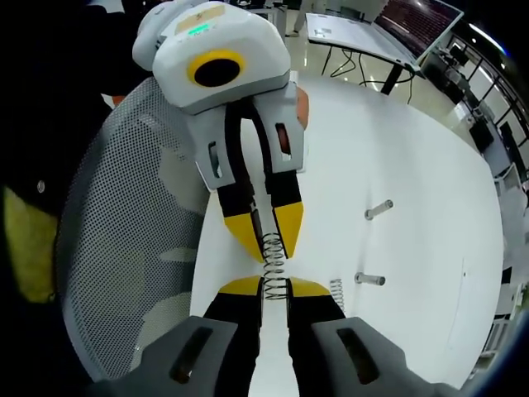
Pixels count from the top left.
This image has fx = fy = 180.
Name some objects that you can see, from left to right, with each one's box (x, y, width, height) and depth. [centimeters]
- metal cylinder: [355, 272, 31, 14]; 20.5 cm
- metal cylinder: [365, 199, 28, 22]; 23.5 cm

